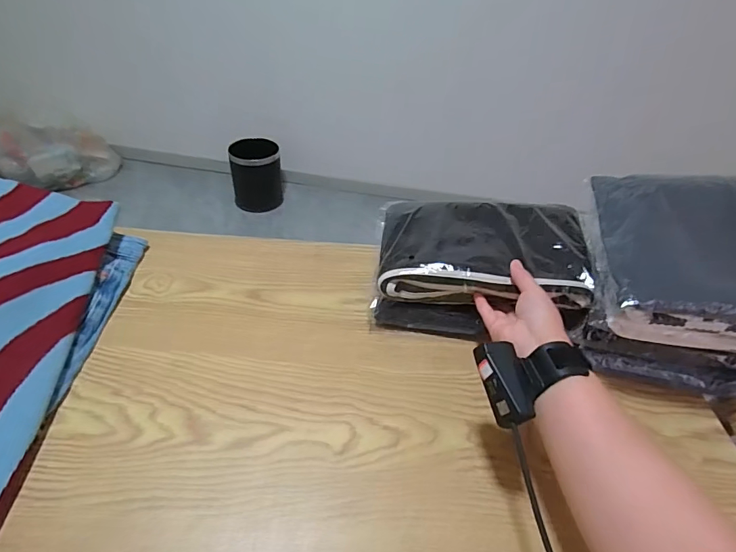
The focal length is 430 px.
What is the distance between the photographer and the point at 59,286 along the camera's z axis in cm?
50.3

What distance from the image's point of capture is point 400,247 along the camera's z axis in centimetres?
53.5

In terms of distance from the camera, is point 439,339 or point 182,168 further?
point 182,168

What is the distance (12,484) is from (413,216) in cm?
49.7

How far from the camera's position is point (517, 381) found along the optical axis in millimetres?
364

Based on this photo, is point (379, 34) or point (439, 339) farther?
point (379, 34)

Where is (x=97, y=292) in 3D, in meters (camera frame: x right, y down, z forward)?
(-0.337, 0.021, 0.534)

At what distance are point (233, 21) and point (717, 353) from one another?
2.208 metres

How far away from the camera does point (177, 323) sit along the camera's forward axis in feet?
1.751

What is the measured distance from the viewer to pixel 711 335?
1.484 ft

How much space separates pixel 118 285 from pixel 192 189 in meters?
1.666

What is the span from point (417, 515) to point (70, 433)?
34.7cm

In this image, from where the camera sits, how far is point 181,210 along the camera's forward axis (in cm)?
195.0

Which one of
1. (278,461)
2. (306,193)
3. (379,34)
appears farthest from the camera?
(306,193)

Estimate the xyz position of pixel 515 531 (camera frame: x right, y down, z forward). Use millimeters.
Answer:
(134, 232, 390)

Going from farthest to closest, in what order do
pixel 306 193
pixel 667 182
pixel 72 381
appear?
1. pixel 306 193
2. pixel 667 182
3. pixel 72 381

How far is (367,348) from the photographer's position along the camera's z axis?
53.2 centimetres

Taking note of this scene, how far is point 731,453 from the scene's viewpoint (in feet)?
1.502

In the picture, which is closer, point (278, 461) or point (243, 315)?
point (278, 461)

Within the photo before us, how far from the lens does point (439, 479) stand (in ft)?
1.377

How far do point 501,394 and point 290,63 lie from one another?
2.082 meters

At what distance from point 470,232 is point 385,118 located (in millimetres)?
1724

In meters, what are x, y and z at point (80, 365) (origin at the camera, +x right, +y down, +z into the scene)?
(-0.320, 0.100, 0.478)
